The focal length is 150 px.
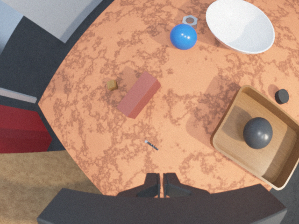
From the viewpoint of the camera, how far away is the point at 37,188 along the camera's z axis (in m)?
0.459

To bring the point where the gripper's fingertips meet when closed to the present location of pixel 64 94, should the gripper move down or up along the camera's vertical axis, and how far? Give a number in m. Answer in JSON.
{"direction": "up", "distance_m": 0.119}

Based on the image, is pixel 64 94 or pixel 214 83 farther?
pixel 64 94

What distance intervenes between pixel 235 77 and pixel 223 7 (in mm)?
203

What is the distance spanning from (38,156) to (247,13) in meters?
1.052

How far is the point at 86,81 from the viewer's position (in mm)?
421

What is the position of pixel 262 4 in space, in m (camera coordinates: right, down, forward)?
(0.374, -0.357, 0.300)

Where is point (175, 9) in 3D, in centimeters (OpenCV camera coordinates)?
(7.9, -31.3, 37.6)

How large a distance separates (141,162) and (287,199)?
118.6cm

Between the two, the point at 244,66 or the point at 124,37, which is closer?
the point at 244,66

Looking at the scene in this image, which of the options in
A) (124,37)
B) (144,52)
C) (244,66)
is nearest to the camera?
(244,66)

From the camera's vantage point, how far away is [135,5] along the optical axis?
1.377 feet

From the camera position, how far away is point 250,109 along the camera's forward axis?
0.939 feet

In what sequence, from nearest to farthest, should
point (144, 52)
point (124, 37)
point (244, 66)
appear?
1. point (244, 66)
2. point (144, 52)
3. point (124, 37)

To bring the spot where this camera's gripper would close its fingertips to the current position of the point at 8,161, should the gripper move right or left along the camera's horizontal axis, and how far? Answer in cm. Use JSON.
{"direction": "left", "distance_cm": 64.0}

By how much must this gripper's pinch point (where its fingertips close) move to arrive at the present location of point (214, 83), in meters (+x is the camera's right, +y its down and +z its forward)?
(0.140, -0.128, 0.192)

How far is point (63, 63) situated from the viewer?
1.540ft

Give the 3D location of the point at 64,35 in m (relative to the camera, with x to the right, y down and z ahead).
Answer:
(-0.926, -0.834, 1.297)

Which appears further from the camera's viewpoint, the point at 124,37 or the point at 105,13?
the point at 105,13

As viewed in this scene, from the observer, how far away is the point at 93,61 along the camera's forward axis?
426 mm

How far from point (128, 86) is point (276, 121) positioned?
0.381m

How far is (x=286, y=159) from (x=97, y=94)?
0.536 metres

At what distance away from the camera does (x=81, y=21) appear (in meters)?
1.344

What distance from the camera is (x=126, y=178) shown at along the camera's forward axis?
13.61 inches

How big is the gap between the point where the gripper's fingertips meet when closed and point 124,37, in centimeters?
41.0

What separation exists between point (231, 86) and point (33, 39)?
2.709 m

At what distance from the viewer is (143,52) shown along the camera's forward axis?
38.2cm
